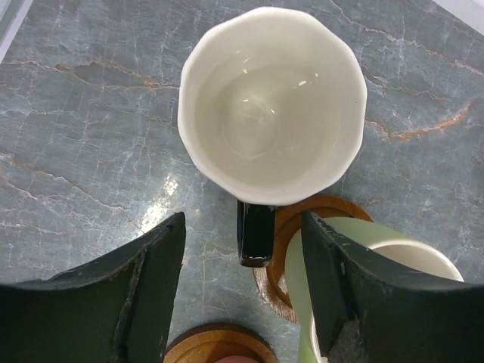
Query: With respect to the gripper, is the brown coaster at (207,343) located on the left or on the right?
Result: left
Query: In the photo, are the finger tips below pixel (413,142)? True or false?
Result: true
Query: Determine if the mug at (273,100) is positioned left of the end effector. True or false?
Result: false
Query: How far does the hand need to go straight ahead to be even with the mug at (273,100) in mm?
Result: 111 mm
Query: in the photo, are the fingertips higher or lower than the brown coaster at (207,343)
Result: higher
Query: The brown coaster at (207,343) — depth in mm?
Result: 239 mm
